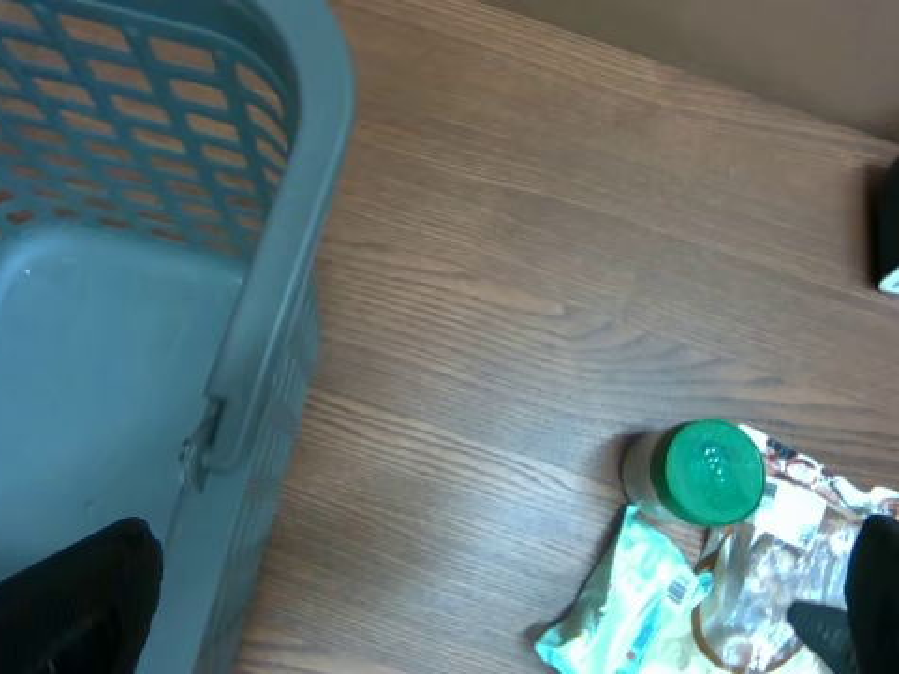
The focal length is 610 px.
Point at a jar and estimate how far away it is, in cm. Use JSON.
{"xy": [692, 465], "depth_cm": 37.3}
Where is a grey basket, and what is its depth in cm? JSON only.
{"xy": [117, 137], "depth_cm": 31.1}
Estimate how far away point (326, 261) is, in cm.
47.0
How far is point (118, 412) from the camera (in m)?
0.40
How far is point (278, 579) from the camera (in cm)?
41.2
